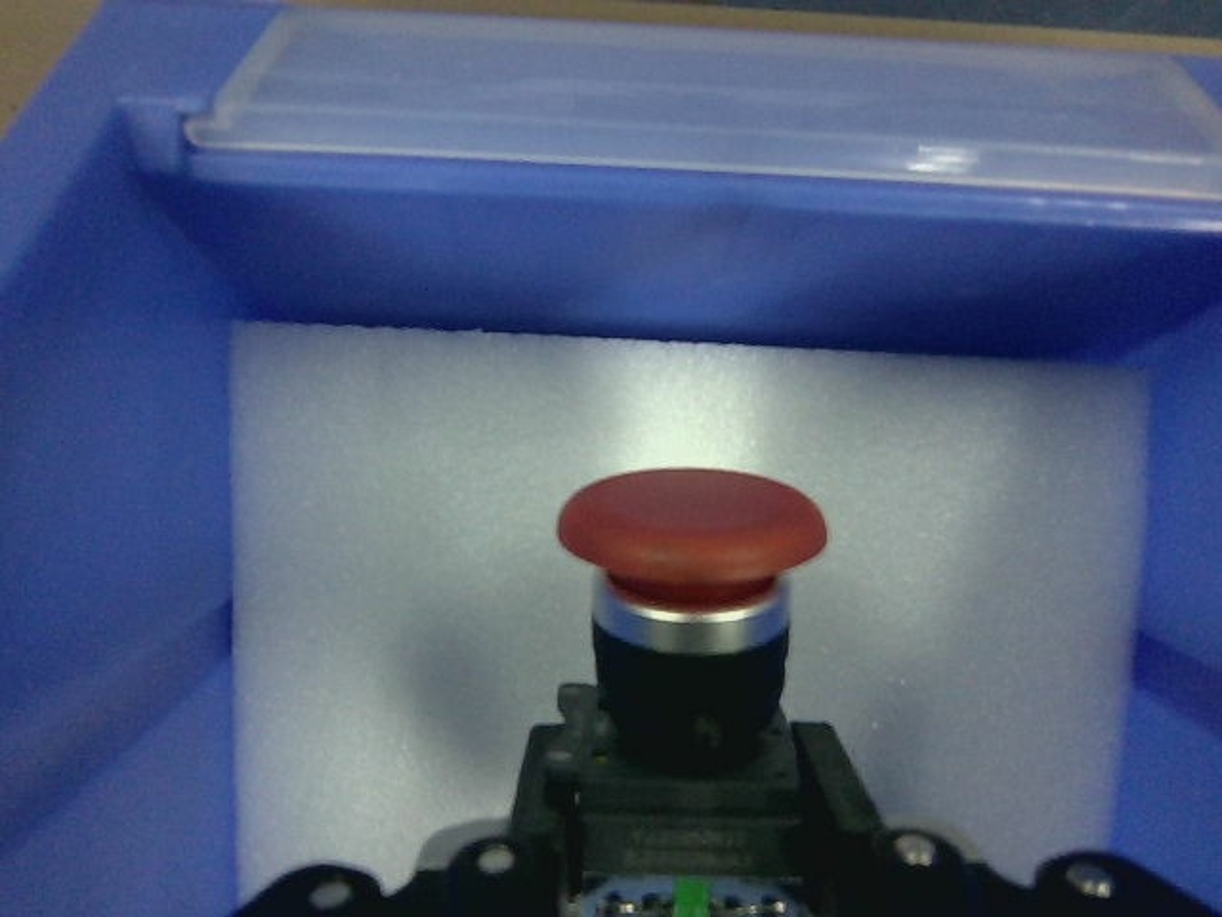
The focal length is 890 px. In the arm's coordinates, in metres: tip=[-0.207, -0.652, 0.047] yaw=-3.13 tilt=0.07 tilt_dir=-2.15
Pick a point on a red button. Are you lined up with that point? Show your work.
Red button: at (680, 535)
Going straight down, the gripper lands at: (680, 778)
Gap right in the picture ≈ -0.001 m
Gap up in the picture ≈ 0.047 m
Picture right, in the arm's axes = (cos(yaw), sin(yaw)) = (cos(-3.13), sin(-3.13)) = (-1.000, -0.012)
Picture up, in the arm's axes = (-sin(yaw), cos(yaw)) = (0.012, -1.000)
Move = gap right × picture right + gap up × picture up = -0.001 × (-1.000, -0.012) + 0.047 × (0.012, -1.000) = (0.002, -0.047) m
Goal = tip + move = (-0.207, -0.652) + (0.002, -0.047) = (-0.205, -0.699) m
Length of the move = √(0.002² + (-0.047)²) = 0.047 m
Lined up (within 0.02 m)? 0.047 ≥ 0.02, so no
